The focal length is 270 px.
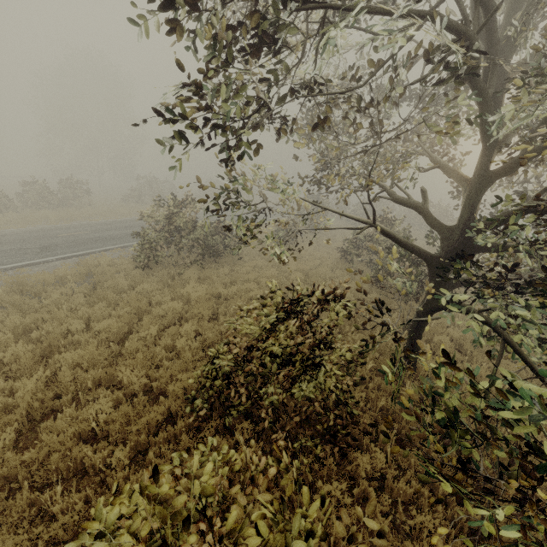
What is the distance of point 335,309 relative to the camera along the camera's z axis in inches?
183

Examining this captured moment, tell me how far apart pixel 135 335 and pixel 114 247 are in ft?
31.3

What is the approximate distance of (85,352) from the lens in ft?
21.1

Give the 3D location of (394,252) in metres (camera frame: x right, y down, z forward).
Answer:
(2.20, -0.38, 4.98)

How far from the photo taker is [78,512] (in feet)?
13.0

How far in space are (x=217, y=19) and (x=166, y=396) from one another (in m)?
6.49

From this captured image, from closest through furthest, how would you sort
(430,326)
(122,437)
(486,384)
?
(486,384) → (122,437) → (430,326)

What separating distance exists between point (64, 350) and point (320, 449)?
6445mm

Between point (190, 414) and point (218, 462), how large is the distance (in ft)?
9.57

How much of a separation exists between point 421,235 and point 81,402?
93.8 ft

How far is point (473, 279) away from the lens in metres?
4.39

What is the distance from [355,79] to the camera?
4.25 meters

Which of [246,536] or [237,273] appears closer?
[246,536]

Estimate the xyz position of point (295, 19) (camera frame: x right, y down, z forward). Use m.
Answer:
(0.24, -2.79, 3.00)

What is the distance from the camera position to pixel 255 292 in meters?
10.4

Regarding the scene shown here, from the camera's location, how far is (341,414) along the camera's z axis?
5.52 metres

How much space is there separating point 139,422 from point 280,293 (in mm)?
3358

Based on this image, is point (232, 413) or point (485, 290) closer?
point (485, 290)

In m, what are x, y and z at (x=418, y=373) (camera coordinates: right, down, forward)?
(3.76, 2.60, 7.09)

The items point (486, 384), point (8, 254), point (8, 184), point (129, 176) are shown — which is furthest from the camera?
point (129, 176)

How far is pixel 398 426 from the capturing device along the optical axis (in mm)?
5402

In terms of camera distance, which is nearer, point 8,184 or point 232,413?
point 232,413
